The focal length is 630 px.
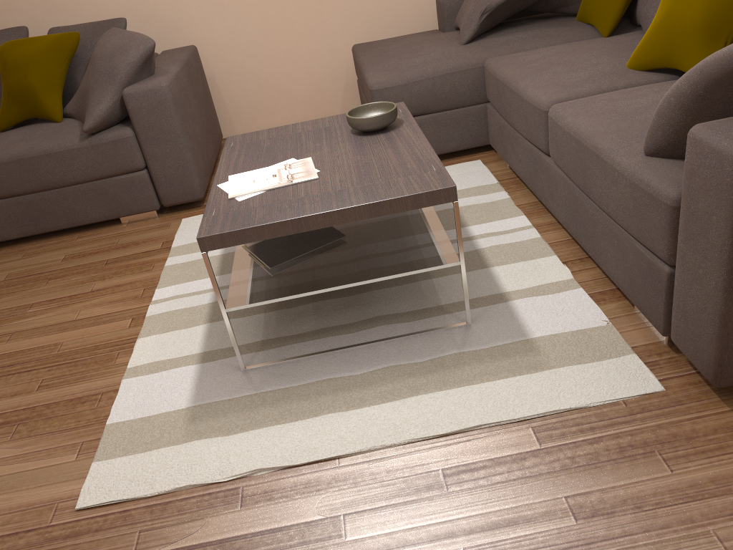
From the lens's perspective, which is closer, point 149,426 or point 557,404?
point 557,404

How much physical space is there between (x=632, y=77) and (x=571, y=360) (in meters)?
1.38

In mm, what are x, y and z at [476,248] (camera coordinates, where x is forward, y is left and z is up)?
(2811, -487, 119)

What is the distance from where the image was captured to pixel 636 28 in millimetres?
3560

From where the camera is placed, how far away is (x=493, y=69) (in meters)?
3.34

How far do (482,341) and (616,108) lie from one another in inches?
40.8

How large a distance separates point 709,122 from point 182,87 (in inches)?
119

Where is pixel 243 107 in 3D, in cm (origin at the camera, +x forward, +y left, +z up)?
(496, 96, 131)

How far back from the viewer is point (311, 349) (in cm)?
236

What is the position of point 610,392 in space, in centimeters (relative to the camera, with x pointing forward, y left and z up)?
(191, -73, -35)

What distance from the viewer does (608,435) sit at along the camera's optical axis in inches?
69.9

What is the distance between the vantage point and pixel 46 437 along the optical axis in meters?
2.19

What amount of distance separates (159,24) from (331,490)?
157 inches

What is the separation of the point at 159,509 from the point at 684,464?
1444mm

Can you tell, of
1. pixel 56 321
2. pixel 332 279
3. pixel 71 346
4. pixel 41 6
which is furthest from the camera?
pixel 41 6

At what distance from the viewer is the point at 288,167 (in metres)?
2.46

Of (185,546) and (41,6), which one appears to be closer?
(185,546)

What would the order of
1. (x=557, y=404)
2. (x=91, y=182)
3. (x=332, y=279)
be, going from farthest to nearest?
(x=91, y=182) → (x=332, y=279) → (x=557, y=404)

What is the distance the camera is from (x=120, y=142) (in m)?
3.55

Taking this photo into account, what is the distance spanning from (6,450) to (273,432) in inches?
37.7

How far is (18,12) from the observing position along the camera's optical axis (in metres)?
4.48

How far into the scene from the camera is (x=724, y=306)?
5.39 feet

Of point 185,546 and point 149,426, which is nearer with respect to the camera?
point 185,546
